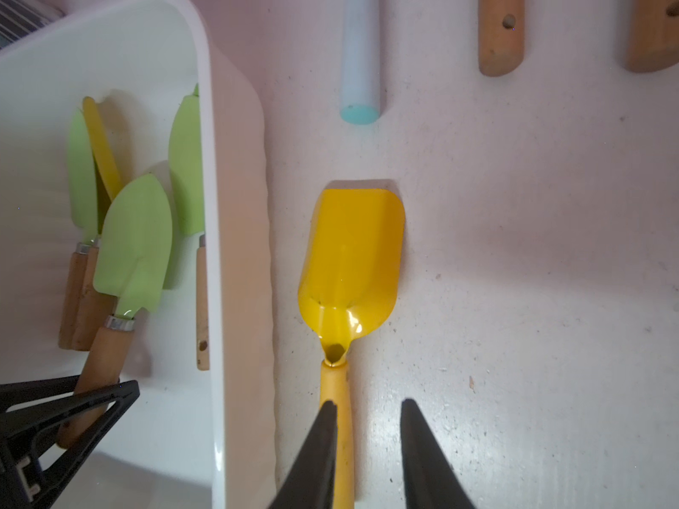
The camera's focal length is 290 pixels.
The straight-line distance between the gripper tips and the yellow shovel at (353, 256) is 92 mm.
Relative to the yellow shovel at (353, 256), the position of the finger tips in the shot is lower.
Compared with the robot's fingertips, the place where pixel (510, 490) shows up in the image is lower.
